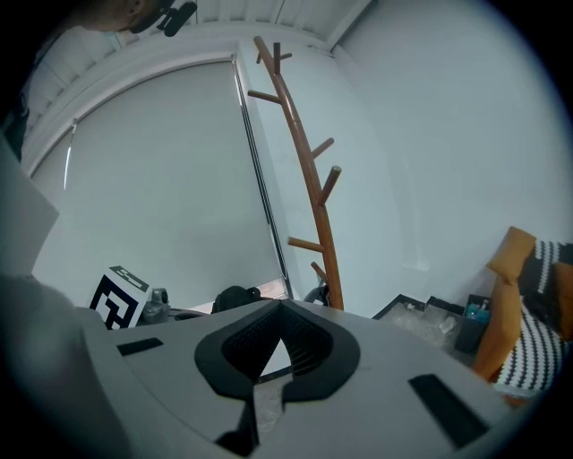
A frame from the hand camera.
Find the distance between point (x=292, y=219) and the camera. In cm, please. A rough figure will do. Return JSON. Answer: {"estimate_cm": 61}
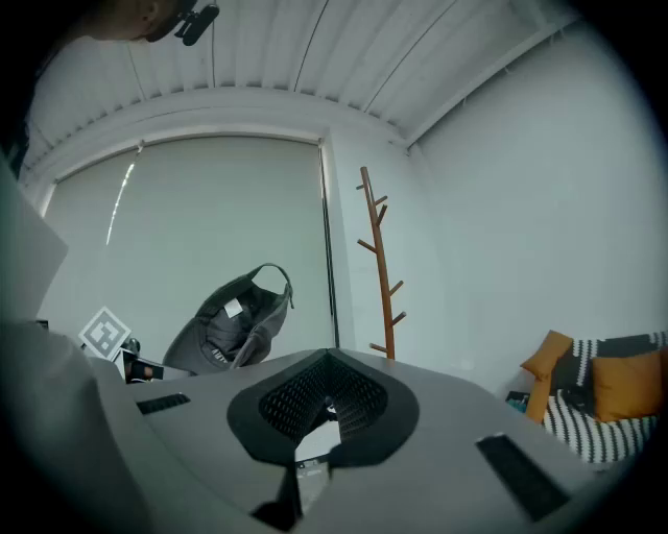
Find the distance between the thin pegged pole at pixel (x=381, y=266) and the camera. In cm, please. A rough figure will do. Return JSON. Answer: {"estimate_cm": 56}
